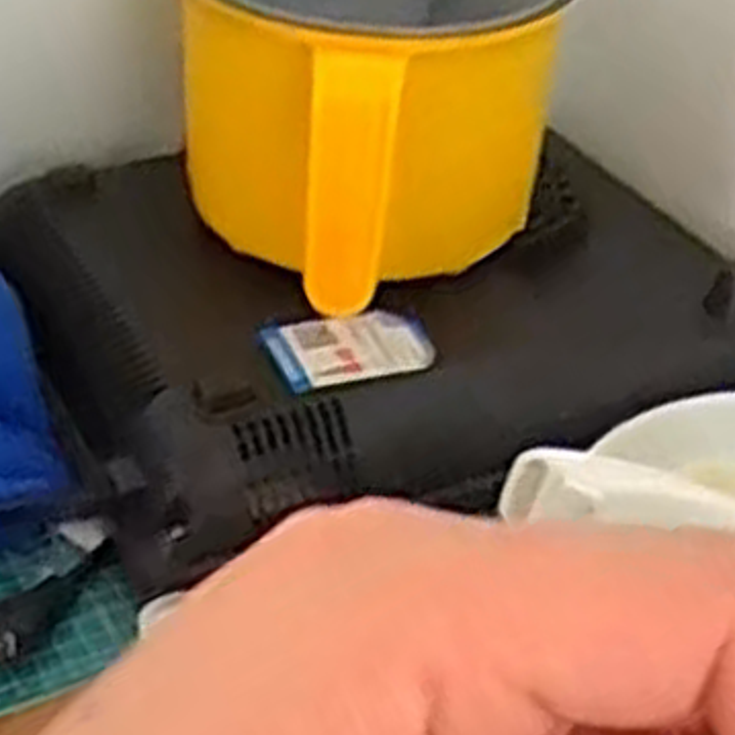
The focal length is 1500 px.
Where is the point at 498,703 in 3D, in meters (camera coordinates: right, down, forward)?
(0.014, 0.036, 0.160)

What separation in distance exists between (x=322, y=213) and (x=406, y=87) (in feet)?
0.190

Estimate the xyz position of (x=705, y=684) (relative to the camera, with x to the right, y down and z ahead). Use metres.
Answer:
(0.036, 0.033, 0.160)

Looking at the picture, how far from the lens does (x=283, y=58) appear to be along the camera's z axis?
1.884ft

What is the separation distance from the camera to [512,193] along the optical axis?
2.071ft

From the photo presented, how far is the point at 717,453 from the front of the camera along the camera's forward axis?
0.640 m

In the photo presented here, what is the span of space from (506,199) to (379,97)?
9.6 centimetres

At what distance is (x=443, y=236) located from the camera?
2.044 feet

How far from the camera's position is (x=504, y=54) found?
58.4 centimetres

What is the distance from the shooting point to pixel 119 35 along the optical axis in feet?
2.645

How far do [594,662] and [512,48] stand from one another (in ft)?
1.490

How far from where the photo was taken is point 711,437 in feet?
2.104

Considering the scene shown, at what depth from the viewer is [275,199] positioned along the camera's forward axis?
0.615m

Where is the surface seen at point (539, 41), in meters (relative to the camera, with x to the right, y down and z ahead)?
(0.068, -0.130, 0.598)

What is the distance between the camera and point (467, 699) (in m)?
0.159
